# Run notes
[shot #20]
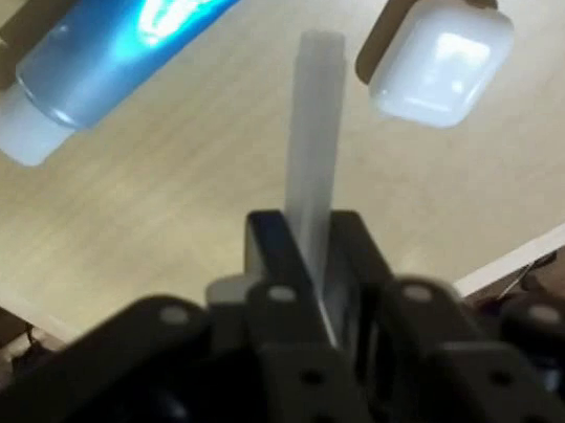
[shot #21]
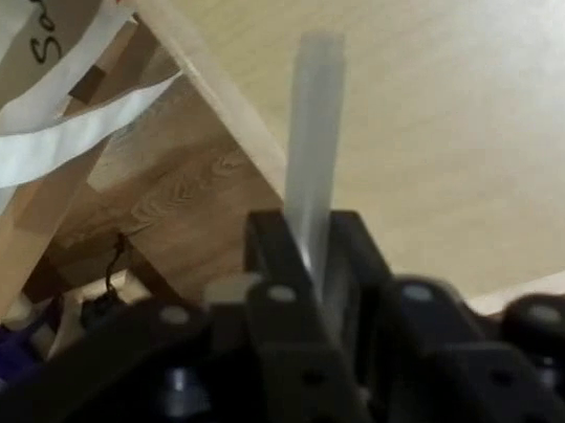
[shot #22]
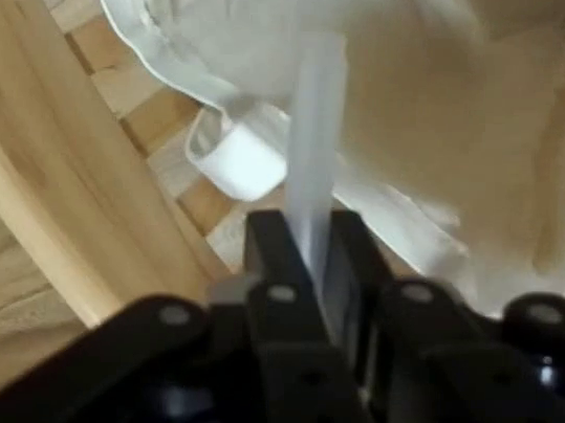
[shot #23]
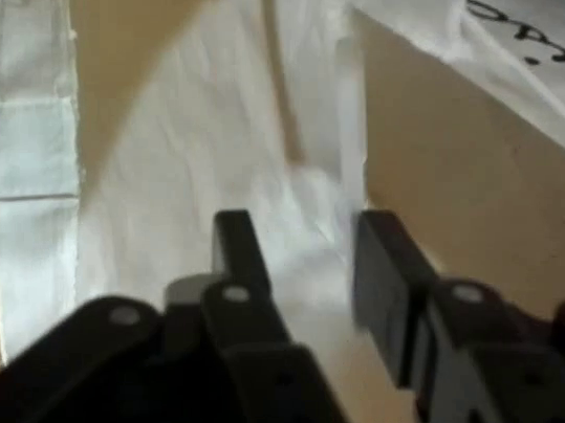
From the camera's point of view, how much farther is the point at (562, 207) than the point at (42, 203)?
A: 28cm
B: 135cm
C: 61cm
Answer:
A
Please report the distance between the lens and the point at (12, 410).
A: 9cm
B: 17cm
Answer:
A
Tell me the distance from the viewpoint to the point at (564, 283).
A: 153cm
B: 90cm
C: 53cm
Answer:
C
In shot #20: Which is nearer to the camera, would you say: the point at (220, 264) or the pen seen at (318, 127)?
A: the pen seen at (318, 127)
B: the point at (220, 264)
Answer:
A
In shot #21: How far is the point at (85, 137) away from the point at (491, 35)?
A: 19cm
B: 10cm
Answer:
A
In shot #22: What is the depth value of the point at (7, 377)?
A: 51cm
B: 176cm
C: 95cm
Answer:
B
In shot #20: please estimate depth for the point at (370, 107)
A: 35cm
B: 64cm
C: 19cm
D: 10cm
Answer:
A
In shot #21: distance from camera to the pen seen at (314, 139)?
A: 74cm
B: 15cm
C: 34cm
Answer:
B
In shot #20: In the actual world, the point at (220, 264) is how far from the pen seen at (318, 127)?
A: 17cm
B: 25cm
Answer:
B
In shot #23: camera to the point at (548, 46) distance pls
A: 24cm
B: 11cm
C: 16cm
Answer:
A
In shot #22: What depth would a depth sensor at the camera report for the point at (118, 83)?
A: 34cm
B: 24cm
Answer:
A
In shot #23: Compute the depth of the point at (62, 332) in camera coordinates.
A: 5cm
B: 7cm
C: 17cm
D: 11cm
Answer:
D
